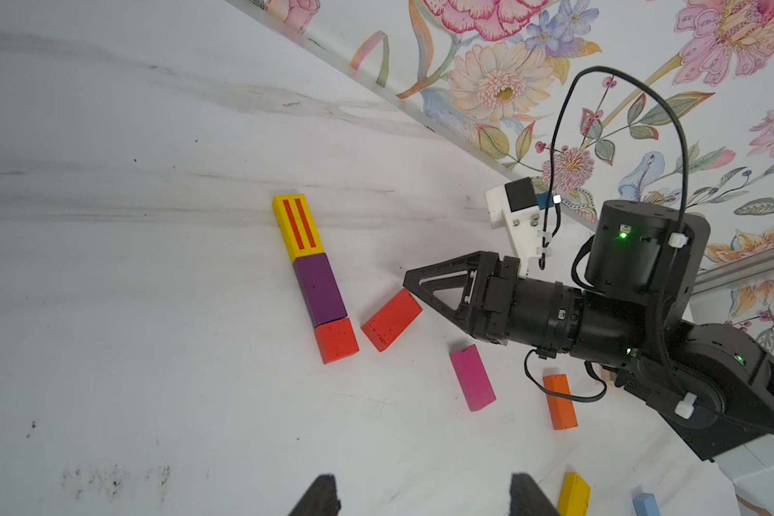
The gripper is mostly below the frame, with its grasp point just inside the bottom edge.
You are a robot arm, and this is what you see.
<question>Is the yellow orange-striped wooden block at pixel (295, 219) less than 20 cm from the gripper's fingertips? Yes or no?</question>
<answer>no</answer>
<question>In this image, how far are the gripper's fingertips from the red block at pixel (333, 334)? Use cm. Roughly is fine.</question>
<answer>Around 22 cm to the red block at pixel (333, 334).</answer>
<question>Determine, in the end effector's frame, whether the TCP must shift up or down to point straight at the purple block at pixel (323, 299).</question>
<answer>For pointing at the purple block at pixel (323, 299), the required vertical shift in the gripper's frame is down.</answer>
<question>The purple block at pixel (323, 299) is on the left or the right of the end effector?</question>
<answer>Left, that's it.</answer>
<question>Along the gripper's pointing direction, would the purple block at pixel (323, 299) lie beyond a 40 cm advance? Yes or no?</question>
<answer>no</answer>
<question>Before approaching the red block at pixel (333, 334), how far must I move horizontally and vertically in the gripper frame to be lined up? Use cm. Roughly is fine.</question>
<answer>The in-plane displacement from the gripper axis to the red block at pixel (333, 334) amounts to 8 cm to the left and 7 cm down.</answer>
